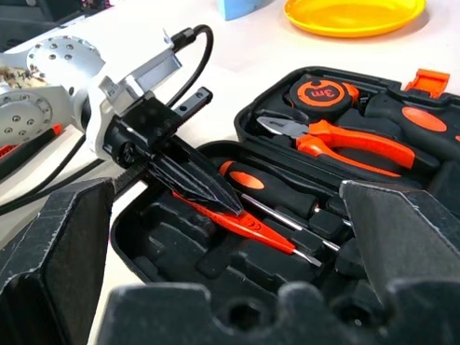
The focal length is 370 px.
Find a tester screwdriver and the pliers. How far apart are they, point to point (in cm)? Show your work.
Tester screwdriver: pixel (251, 227), depth ≈ 24.7 cm
Pliers: pixel (341, 137), depth ≈ 29.4 cm
Gap across the image ≈ 10.2 cm
Depth gap = 29.4 - 24.7 = 4.7 cm
Total distance = √(gap across the image² + depth gap²) = √(10.2² + 4.7²) = 11.2 cm
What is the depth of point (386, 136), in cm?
28.6
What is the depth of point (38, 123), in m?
0.272
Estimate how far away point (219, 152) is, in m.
0.306
